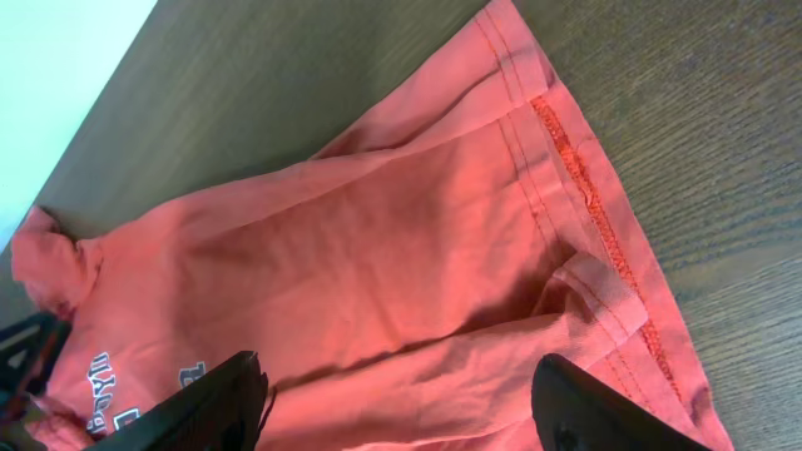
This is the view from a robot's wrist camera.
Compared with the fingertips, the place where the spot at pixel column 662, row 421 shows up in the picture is lower.
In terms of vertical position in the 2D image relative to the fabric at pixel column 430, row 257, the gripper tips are further down.
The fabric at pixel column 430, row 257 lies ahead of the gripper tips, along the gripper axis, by 14.2 centimetres.
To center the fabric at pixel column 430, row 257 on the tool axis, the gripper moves 1.9 centimetres to the right and 4.8 centimetres down.
